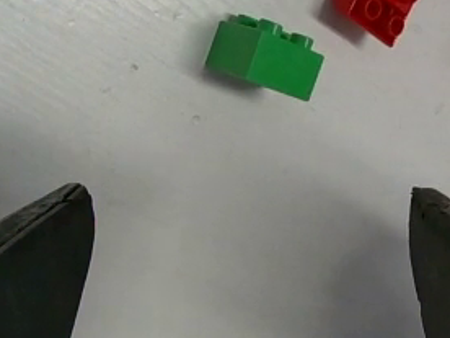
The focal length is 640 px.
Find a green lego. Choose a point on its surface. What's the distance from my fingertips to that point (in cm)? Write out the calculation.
Where the fingertips would meet: at (248, 200), depth ≈ 14.9 cm
Green lego: at (253, 49), depth ≈ 23.3 cm
Forward = object depth − fingertip depth = 23.3 − 14.9 = 8.4 cm
Right of the fingertips ≈ -0.1 cm
Down from the fingertips ≈ -4.5 cm
Distance = √(forward² + right² + down²) = √(8.4² + (-0.1)² + (-4.5)²) = 9.5 cm
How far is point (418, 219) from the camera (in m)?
0.139
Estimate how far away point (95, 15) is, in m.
0.227
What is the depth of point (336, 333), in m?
0.342
